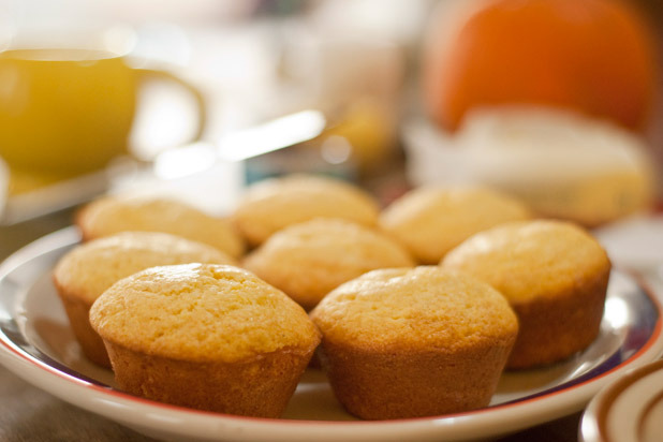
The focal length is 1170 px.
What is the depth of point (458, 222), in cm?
46.4
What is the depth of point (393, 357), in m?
0.342
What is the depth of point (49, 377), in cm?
32.2
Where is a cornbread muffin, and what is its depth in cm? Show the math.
Location: (206, 339)
Opposite edges: (90, 315), (309, 358)
Apparent size = sqrt((309 - 90)**2 + (358 - 315)**2) = 223 px
Physical size ~ 6.3 cm
Depth = focal length * physical size / apparent size = 1170 * 6.3 / 223 = 33.1 cm
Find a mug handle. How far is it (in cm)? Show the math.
Location: (183, 85)
Opposite edges: (134, 68), (206, 119)
Apparent size = sqrt((206 - 134)**2 + (119 - 68)**2) = 88 px
Physical size ~ 5.1 cm
Depth = focal length * physical size / apparent size = 1170 * 5.1 / 88 = 67.8 cm
